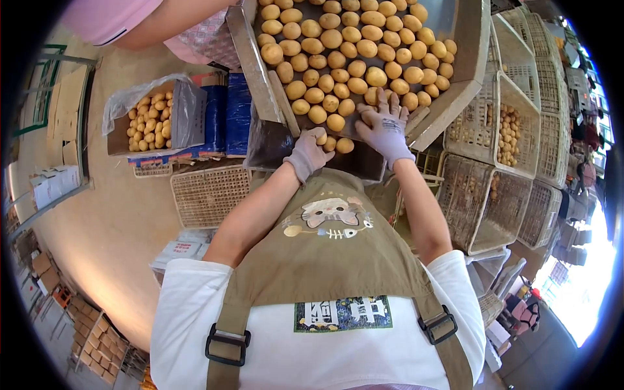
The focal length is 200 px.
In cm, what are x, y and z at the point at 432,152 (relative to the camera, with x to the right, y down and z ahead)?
(57.2, -20.6, 82.6)

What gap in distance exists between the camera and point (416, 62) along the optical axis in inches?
14.96

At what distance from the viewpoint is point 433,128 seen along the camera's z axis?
37.5cm

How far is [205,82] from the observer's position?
2.383ft

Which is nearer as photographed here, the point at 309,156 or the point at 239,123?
the point at 309,156

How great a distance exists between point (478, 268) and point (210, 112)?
5.326 feet

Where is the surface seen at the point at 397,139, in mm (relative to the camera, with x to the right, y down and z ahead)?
(171, -112, 370)

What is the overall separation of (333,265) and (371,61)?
17.69 inches

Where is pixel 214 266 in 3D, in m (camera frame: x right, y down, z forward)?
(-0.133, 0.098, 0.239)

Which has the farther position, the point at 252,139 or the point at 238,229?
the point at 252,139

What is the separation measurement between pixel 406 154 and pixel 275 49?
33.4 cm

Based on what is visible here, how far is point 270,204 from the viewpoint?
14.37 inches

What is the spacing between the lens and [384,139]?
37.7 cm

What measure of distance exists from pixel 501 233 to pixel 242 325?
128.6 centimetres

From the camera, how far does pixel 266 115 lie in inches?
14.20

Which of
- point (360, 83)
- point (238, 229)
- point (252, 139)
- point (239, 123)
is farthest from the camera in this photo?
point (239, 123)

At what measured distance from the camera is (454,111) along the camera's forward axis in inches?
13.73

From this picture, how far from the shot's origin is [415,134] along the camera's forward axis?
0.410 metres

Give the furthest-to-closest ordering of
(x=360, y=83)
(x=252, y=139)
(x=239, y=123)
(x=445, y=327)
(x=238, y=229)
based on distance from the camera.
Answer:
(x=239, y=123)
(x=252, y=139)
(x=360, y=83)
(x=238, y=229)
(x=445, y=327)

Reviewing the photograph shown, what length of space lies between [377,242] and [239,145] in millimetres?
728

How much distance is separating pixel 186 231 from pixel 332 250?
126.0cm

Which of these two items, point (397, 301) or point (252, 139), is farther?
point (252, 139)

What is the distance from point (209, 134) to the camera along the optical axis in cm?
81.9
